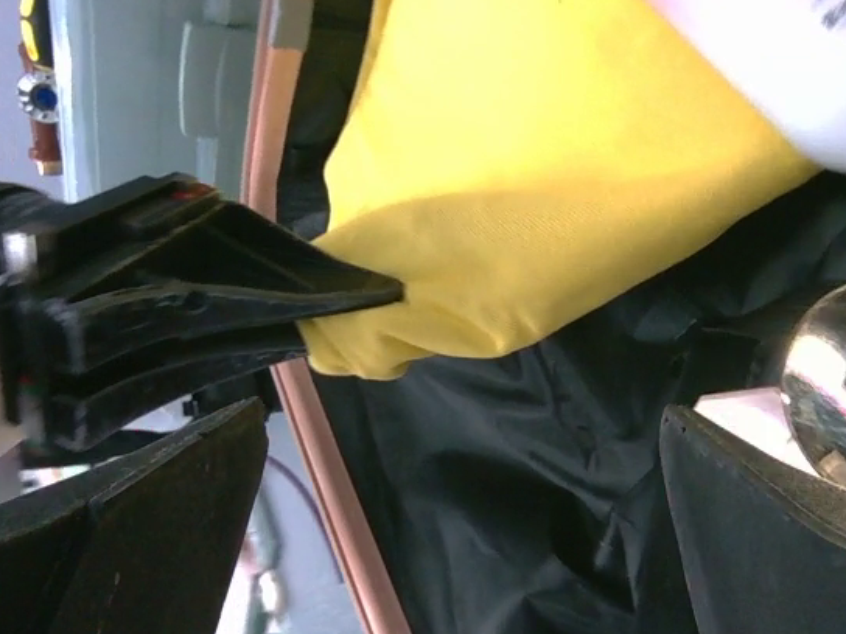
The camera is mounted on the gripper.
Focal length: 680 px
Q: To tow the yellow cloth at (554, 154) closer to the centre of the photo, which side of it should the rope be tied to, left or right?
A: left
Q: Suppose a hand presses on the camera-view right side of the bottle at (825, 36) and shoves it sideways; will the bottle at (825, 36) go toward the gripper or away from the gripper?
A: toward the gripper
